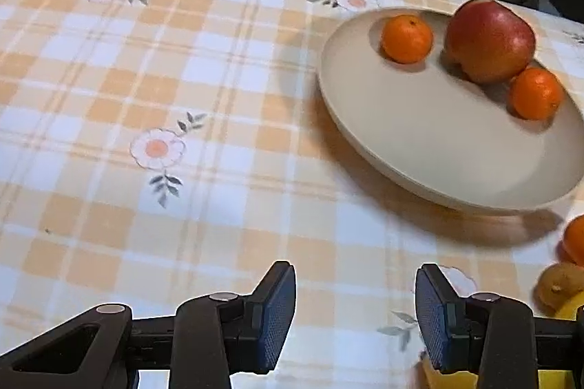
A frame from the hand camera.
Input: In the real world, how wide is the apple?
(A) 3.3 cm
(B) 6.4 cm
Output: B
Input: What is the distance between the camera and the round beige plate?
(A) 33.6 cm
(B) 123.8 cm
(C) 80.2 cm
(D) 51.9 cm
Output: A
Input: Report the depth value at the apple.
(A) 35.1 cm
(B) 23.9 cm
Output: A
